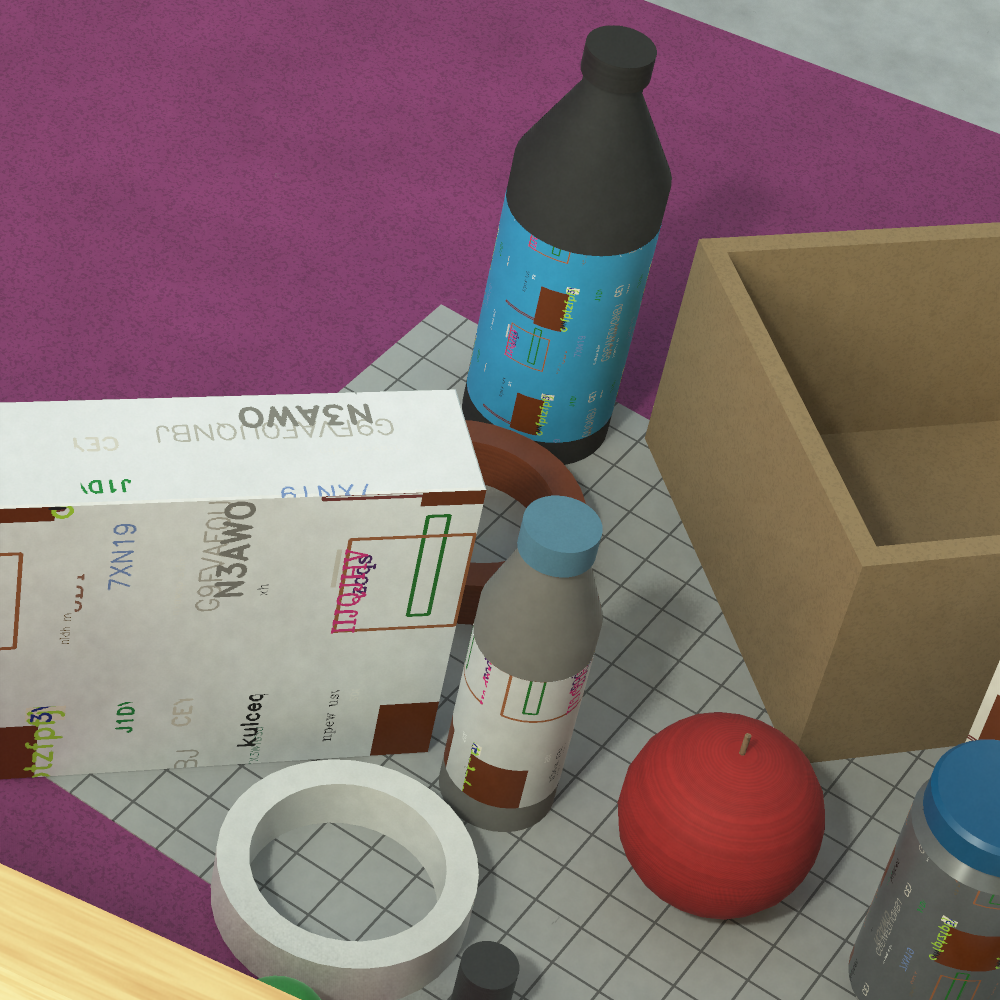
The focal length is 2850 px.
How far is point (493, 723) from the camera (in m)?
1.100
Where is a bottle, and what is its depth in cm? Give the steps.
Position in the image: (525, 671)
Edge pixels: (468, 648), (587, 678)
Span in pixels = √((587 − 468)² + (678 − 648)²) = 123 px
Actual span ≈ 4.7 cm
Distance from the camera = focal length × actual span / span in pixels = 2850 × 4.7 / 123 = 108.9 cm
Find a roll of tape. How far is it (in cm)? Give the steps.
Position in the image: (369, 808)
Edge pixels: (216, 849), (471, 912)
Span in pixels = √((471 − 216)² + (912 − 849)²) = 263 px
Actual span ≈ 10.0 cm
Distance from the camera = focal length × actual span / span in pixels = 2850 × 10.0 / 263 = 108.4 cm
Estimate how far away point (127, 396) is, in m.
1.289
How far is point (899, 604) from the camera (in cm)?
113.5
